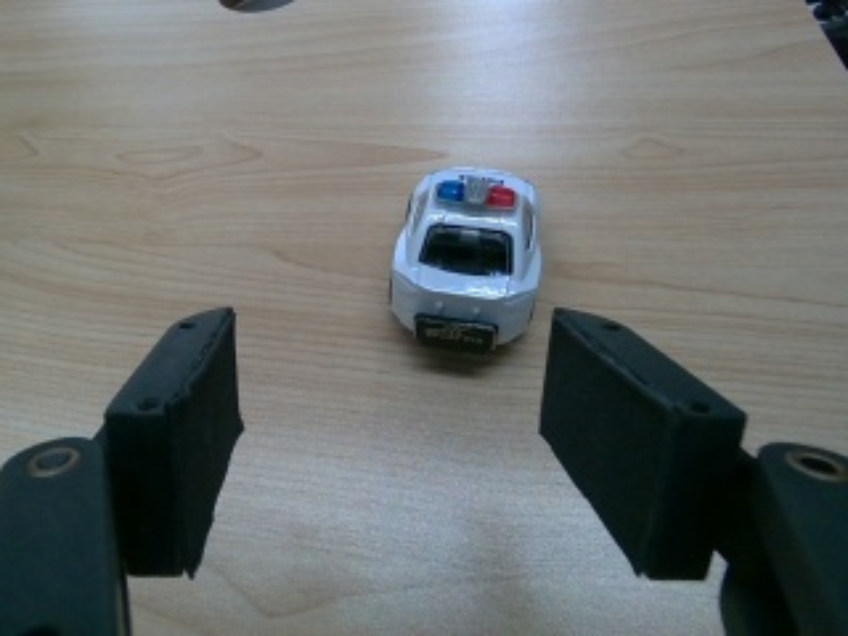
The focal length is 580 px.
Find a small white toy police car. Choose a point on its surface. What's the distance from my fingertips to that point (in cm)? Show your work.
Where the fingertips would meet: pixel (386, 351), depth: about 11.2 cm
Small white toy police car: pixel (467, 261), depth: about 15.5 cm
Ahead = object depth - fingertip depth = 15.5 - 11.2 = 4.3 cm
Right of the fingertips: about 2.5 cm
Down from the fingertips: about -2.2 cm
Straight-line distance = sqrt(ahead^2 + right^2 + down^2) = sqrt(4.3^2 + 2.5^2 + (-2.2)^2) = 5.4 cm
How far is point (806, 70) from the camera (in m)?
0.225
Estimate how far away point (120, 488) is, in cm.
7.1
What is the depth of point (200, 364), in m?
0.082
